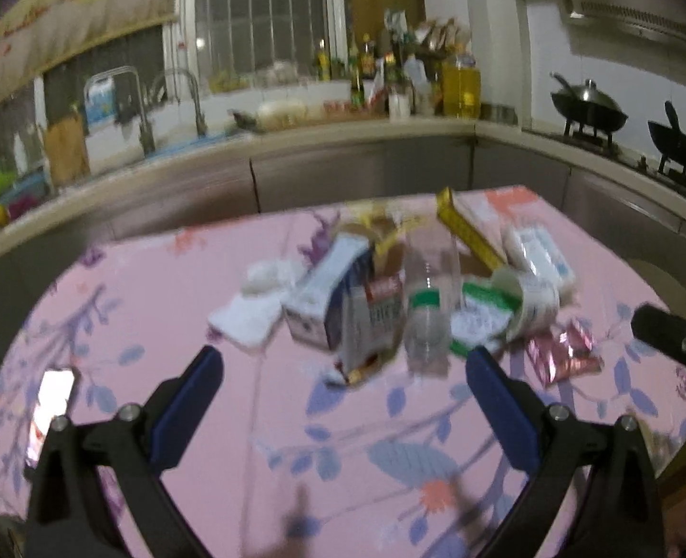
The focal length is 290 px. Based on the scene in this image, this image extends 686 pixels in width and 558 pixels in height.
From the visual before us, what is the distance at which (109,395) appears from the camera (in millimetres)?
219

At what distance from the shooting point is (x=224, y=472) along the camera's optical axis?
6.93 inches

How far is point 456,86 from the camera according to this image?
3.125ft

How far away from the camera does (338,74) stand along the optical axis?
1.081m

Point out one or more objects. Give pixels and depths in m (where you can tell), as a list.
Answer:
- white tissue pack [539,251]: 0.289 m
- pink flowered tablecloth [171,313]: 0.322 m
- phone [50,406]
- milk carton [334,299]: 0.262 m
- shiny red wrapper [565,354]: 0.206 m
- yellow box [467,230]: 0.303 m

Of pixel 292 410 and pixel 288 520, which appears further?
pixel 292 410

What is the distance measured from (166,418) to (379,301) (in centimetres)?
18.4

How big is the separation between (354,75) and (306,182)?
2.470 ft

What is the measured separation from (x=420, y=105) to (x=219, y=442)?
1.211 metres

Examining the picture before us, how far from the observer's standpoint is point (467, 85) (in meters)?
0.939

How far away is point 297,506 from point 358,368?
0.408 ft

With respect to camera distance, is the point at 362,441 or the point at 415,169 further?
the point at 415,169

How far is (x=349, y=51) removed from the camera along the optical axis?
107.4cm

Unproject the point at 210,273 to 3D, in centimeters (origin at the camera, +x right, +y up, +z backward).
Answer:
(-18.9, 0.7, -39.0)

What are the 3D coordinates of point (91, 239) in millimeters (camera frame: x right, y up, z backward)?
(-615, 91, -518)

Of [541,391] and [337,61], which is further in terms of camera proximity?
[337,61]

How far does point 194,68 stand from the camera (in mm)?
888

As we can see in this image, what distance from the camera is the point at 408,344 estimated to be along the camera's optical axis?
235 millimetres
